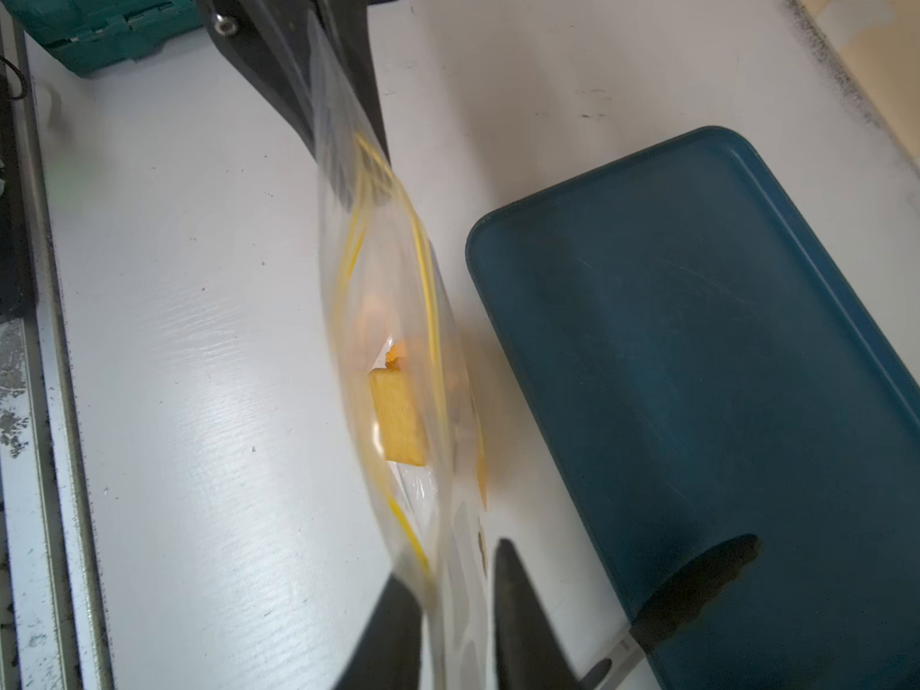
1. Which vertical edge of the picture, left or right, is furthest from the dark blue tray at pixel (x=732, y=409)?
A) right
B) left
B
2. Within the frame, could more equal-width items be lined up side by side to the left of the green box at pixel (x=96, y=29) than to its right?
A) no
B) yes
A
